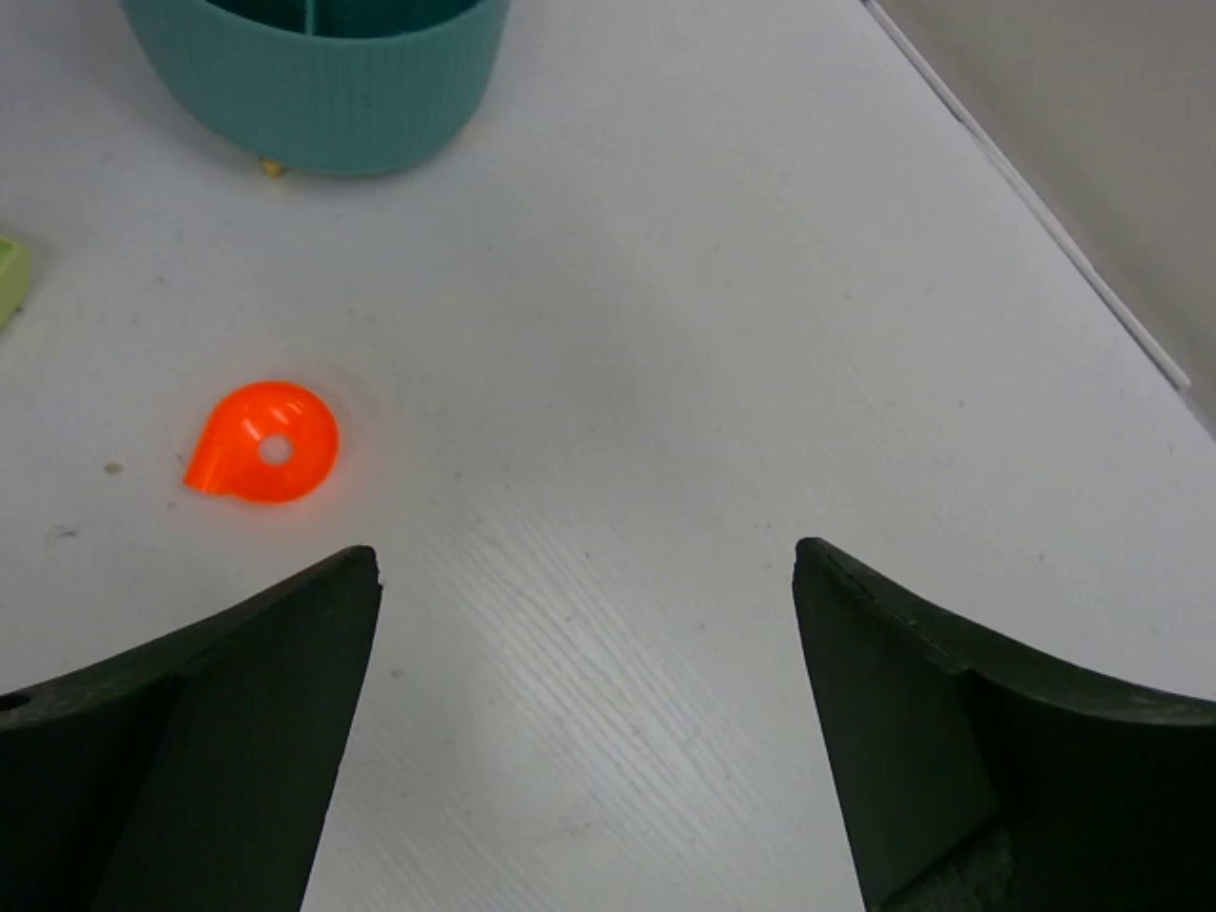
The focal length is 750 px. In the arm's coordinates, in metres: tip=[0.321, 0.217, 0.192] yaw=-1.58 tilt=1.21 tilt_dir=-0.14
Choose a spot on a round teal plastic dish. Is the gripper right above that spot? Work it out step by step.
Round teal plastic dish: pixel (335, 86)
Going straight down, the gripper lands at: (468, 635)
Offset right in the image ≈ -0.068 m
Offset up in the image ≈ 0.179 m
Image right, in the arm's axes = (cos(yaw), sin(yaw)) = (cos(-1.58), sin(-1.58)) = (-0.009, -1.000)
Image up, in the arm's axes = (-sin(yaw), cos(yaw)) = (1.000, -0.009)
Move = offset right × image right + offset up × image up = -0.068 × (-0.009, -1.000) + 0.179 × (1.000, -0.009) = (0.180, 0.066) m
Target = tip + move = (0.321, 0.217) + (0.180, 0.066) = (0.501, 0.283) m
Distance to move = √(0.180² + 0.066²) = 0.192 m
Lined up (within 0.02 m)? 0.192 ≥ 0.02, so no
